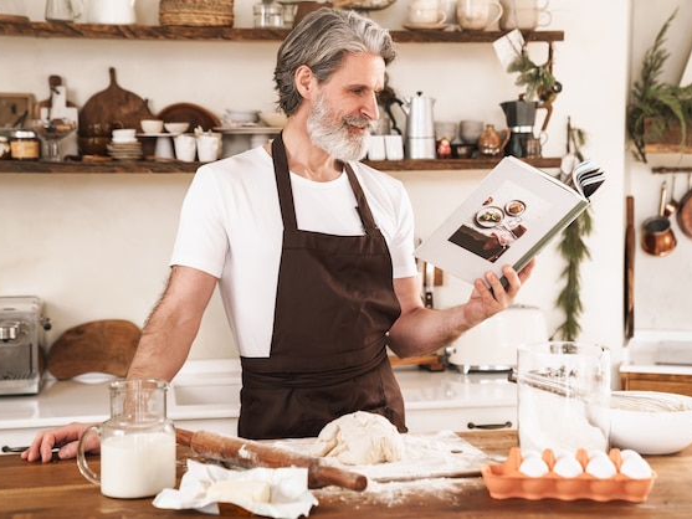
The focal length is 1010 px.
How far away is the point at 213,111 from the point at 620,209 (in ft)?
5.81

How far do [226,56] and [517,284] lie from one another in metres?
2.08

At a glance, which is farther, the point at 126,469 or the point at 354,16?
the point at 354,16

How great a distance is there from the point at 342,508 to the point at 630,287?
3.04 m

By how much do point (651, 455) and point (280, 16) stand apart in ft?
8.02

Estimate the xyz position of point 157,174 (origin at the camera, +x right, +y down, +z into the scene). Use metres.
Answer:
(-0.77, -0.35, 4.11)

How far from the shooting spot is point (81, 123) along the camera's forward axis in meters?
3.98

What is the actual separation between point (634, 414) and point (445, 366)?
220cm

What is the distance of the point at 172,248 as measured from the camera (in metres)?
4.11

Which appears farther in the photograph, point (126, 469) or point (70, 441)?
point (70, 441)

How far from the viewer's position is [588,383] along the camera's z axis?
1865 millimetres

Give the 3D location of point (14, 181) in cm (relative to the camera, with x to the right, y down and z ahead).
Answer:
(-131, -31, 400)

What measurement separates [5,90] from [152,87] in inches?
22.2

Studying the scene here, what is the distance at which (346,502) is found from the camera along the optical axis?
1750mm

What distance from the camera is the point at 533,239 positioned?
2.34 metres

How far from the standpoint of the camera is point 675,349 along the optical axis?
4475 mm

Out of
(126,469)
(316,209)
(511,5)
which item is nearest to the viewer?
(126,469)

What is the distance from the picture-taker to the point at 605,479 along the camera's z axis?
1.76 metres

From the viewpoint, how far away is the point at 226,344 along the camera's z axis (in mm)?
4168

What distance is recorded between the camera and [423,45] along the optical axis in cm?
423

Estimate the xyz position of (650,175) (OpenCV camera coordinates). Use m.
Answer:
(1.40, -0.38, 4.61)

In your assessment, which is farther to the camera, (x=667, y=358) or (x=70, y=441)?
(x=667, y=358)

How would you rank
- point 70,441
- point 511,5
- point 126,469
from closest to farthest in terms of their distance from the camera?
point 126,469 → point 70,441 → point 511,5
